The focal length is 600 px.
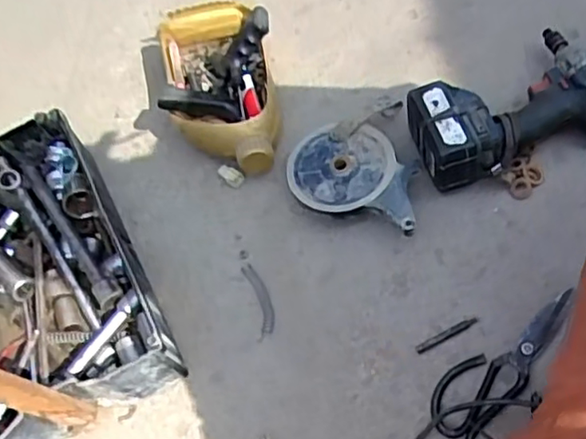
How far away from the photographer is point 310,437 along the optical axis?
57.4cm

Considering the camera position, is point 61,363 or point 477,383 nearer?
point 477,383

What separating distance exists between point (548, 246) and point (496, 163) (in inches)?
4.17

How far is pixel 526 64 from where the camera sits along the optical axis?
0.71 meters

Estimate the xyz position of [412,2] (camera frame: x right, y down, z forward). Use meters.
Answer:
(0.152, -0.267, 0.755)

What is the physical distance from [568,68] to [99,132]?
562mm

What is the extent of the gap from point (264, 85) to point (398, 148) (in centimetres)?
18.0

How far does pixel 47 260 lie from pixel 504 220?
1.625ft

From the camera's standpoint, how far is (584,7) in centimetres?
72.0

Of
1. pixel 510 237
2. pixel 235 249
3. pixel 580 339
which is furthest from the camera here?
pixel 235 249

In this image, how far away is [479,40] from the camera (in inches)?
28.89

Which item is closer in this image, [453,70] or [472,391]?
[472,391]

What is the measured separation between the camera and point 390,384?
579 mm

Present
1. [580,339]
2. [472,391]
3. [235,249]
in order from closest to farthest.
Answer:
[580,339], [472,391], [235,249]

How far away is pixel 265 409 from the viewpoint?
603 mm

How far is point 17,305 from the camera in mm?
690

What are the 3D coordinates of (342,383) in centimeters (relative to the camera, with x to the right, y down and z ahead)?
(5.1, 16.7, 59.4)

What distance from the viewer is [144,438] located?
2.030 ft

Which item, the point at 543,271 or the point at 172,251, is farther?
the point at 172,251

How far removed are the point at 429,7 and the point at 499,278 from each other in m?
0.36

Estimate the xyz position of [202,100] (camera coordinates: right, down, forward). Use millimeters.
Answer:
(-95, -131, 720)

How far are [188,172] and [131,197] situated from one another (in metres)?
0.07

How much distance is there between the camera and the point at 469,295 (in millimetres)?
598
